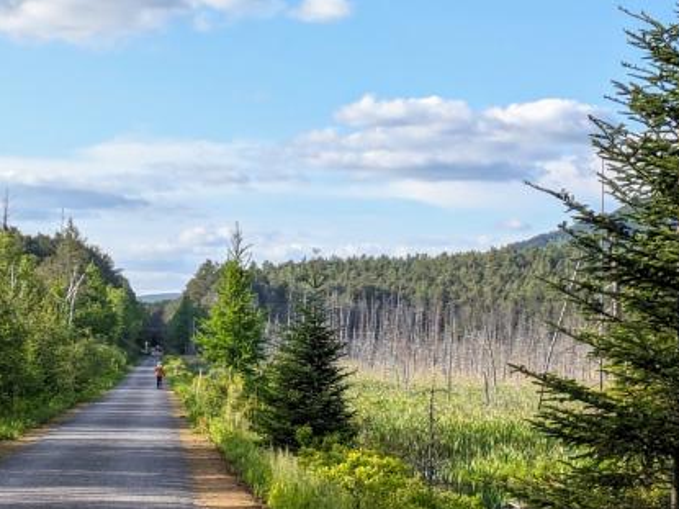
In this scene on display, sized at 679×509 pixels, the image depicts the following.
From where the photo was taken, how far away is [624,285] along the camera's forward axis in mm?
9469

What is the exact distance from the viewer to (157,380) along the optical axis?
6263 cm

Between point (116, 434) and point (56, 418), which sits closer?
point (116, 434)

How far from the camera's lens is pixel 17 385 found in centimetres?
3245

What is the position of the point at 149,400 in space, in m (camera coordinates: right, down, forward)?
(-8.82, 6.76, 47.40)

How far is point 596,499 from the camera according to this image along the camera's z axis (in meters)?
9.24

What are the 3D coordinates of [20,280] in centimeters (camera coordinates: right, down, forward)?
(-1777, 147, 5632)

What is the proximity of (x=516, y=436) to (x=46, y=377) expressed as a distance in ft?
59.2

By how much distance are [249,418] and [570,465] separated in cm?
1923

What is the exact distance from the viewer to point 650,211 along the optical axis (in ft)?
30.2

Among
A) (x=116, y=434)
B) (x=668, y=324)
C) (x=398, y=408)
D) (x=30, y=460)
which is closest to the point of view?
(x=668, y=324)

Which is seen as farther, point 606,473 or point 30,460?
point 30,460

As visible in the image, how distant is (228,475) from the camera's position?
20.3 m

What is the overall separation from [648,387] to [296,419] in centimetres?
1619

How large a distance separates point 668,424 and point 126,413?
3092 centimetres

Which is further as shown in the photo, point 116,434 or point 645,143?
point 116,434

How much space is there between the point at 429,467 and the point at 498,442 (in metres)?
5.27

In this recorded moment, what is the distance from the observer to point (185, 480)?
62.4 ft

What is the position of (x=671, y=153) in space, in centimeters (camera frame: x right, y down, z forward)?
(288, -88, 922)

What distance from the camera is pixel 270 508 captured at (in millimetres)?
15622

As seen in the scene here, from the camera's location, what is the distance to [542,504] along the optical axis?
9.32m

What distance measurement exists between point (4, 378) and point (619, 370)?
81.1 feet

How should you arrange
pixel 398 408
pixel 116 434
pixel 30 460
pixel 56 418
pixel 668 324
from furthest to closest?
pixel 398 408, pixel 56 418, pixel 116 434, pixel 30 460, pixel 668 324
